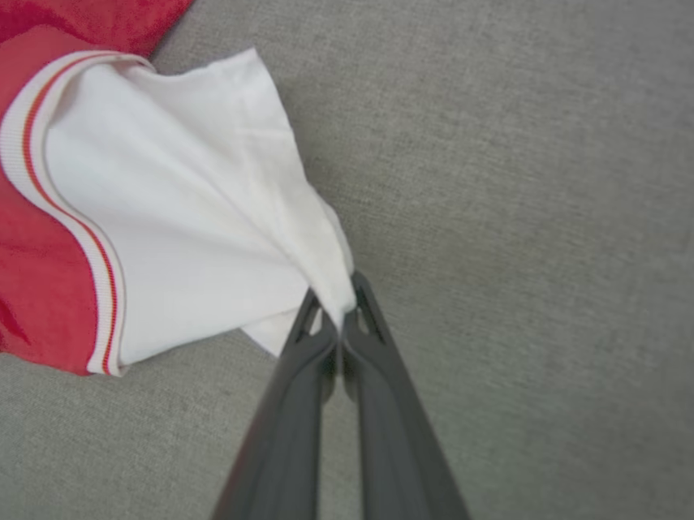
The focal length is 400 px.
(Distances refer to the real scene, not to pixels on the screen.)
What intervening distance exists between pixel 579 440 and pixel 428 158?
4.47 inches

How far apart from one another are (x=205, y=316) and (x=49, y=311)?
0.072 metres

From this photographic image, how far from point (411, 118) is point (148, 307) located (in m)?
0.125

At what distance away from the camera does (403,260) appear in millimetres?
150

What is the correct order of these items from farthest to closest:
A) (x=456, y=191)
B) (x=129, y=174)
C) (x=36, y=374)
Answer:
(x=36, y=374), (x=456, y=191), (x=129, y=174)

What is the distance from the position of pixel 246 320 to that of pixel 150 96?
85 millimetres

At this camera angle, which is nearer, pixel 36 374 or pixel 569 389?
pixel 569 389

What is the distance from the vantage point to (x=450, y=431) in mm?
143

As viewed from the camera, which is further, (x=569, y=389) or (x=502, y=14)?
(x=502, y=14)

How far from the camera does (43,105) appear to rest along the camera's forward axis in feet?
0.436

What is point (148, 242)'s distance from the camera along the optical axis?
14.0 cm

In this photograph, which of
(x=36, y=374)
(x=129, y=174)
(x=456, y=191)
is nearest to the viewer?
(x=129, y=174)

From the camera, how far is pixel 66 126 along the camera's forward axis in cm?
13.3

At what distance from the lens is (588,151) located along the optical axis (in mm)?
147

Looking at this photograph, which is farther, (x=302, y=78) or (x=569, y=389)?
(x=302, y=78)

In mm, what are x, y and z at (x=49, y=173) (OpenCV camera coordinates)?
(-105, -31, 134)

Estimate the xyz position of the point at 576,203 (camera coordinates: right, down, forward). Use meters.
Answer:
(0.083, -0.021, 0.145)

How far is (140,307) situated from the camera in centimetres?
14.9

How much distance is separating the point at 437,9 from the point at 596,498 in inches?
7.60

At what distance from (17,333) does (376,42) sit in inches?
7.66

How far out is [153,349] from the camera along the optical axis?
0.153m

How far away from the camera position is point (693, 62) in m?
0.148

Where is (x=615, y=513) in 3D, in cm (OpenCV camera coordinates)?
(9.2, 8.7, 13.4)
